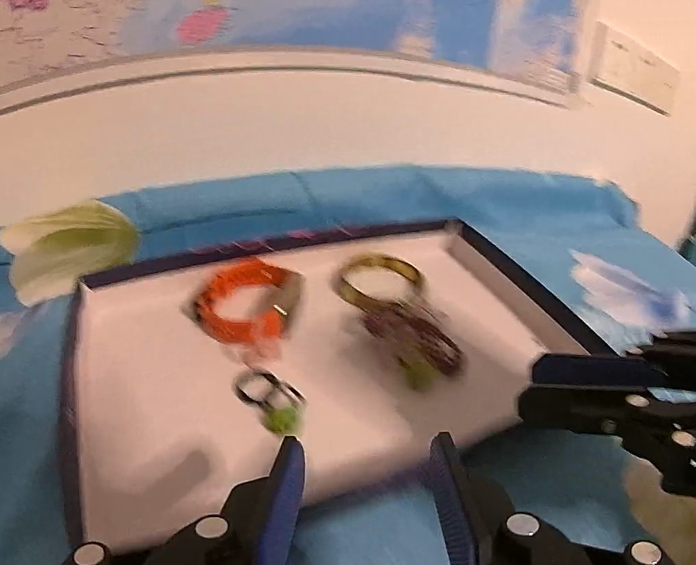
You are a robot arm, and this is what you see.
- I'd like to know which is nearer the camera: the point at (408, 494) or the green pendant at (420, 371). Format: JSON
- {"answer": "point at (408, 494)"}
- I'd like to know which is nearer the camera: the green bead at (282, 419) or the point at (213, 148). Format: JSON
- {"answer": "green bead at (282, 419)"}
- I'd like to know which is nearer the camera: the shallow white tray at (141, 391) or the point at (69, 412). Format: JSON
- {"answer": "point at (69, 412)"}
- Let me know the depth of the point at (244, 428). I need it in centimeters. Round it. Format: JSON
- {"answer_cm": 19}
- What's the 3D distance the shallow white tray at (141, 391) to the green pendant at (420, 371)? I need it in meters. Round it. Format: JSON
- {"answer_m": 0.15}
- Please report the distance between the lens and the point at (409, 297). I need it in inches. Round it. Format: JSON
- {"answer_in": 11}
